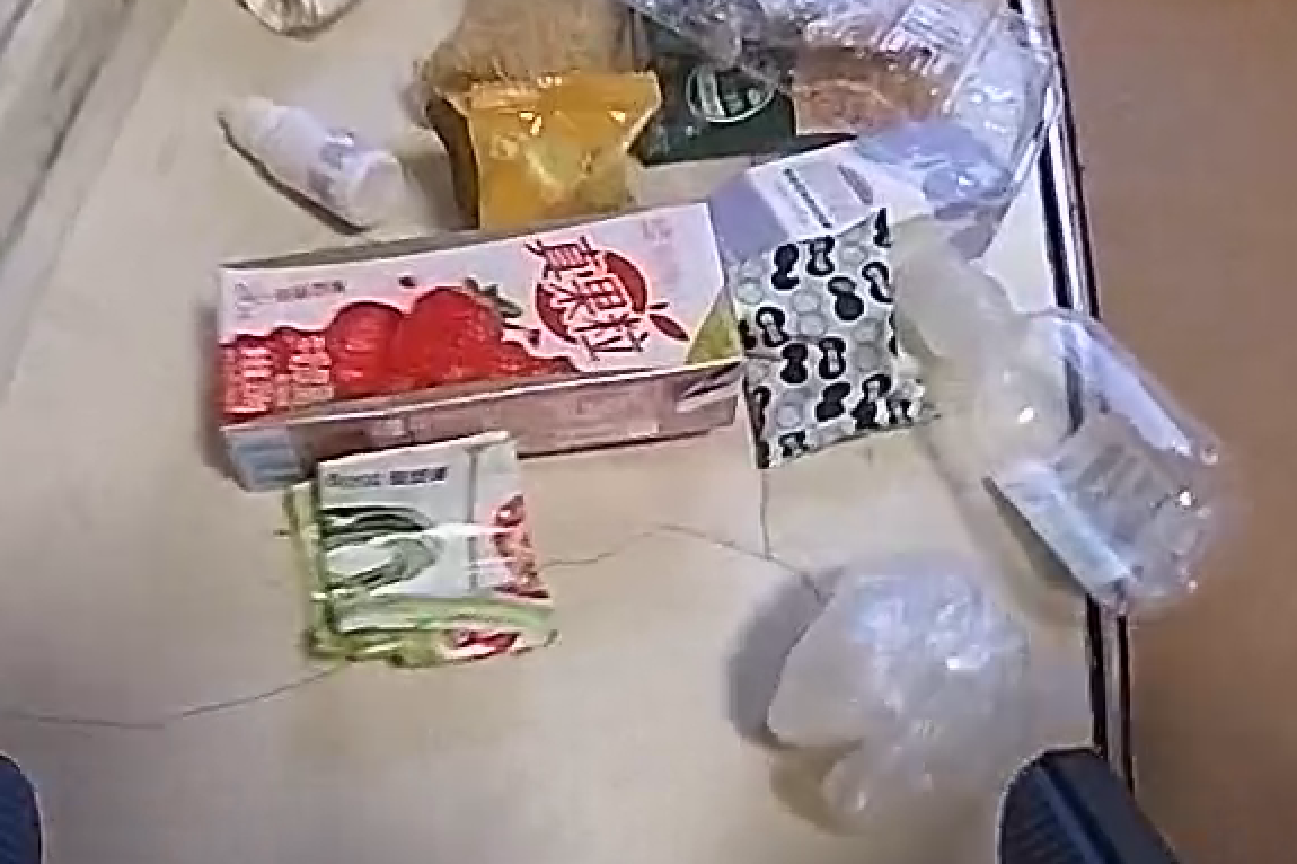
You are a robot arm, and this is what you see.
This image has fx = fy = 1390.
For moving the yellow wrapper to the black-and-white pouch, state the direction in the image: up or down. Answer: down
Quick check: is the small green packet more than 0.2 meters wide? Yes or no? Answer: No.
Seen in the photo, is the yellow wrapper positioned left or right of the black-and-white pouch? Answer: left
In the wrist camera image, does the red strawberry carton at <470, 353> need to be moved right or left to be at the black-and-white pouch? Answer: right
The small green packet stays where it is. Does the black-and-white pouch need to be moved left or right to reach it? Answer: left
To place the black-and-white pouch at the small green packet, would a person move it down or up in the picture? Answer: down
Should the red strawberry carton at <470, 353> go down or up in the frame in order to reach the small green packet? Answer: down
